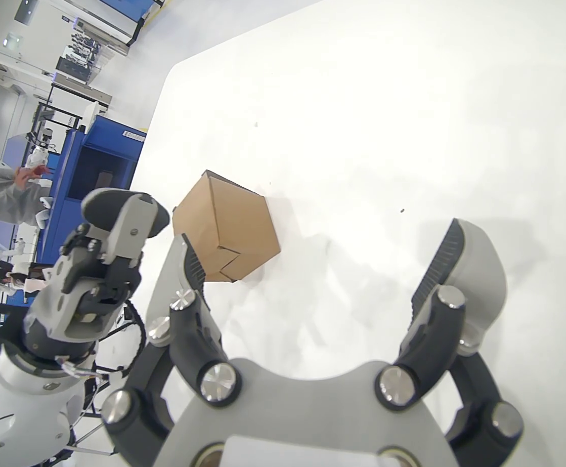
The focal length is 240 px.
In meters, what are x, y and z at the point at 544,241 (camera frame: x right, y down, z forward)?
(0.163, 0.006, 0.129)

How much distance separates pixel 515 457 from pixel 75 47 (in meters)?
6.91

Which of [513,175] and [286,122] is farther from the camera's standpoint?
[286,122]

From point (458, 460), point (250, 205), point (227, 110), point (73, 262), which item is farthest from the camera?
point (227, 110)

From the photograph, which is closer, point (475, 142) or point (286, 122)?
point (475, 142)

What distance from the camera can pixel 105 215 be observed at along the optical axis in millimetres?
188

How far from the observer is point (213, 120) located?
1.463ft

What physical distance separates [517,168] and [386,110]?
0.387 feet

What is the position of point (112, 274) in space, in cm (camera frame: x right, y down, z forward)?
(-11.8, 2.9, 17.8)

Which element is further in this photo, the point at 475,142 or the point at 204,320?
the point at 475,142

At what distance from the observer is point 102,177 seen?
1.28 m

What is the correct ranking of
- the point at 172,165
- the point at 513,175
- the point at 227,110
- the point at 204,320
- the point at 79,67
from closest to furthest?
1. the point at 204,320
2. the point at 513,175
3. the point at 227,110
4. the point at 172,165
5. the point at 79,67

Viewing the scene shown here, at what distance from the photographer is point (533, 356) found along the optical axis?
0.13 meters

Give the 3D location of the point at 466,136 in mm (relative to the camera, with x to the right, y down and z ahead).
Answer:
(142, -74, 166)

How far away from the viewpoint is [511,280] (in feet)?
0.46

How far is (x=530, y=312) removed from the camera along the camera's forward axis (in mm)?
130

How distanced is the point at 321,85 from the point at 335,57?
35 millimetres

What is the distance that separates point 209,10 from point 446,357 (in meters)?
3.72

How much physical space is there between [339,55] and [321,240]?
216 millimetres

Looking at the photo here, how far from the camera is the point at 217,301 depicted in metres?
0.35

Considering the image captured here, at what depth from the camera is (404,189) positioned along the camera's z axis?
7.59 inches

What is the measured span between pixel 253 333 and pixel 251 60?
0.42m

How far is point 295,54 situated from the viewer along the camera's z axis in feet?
1.03
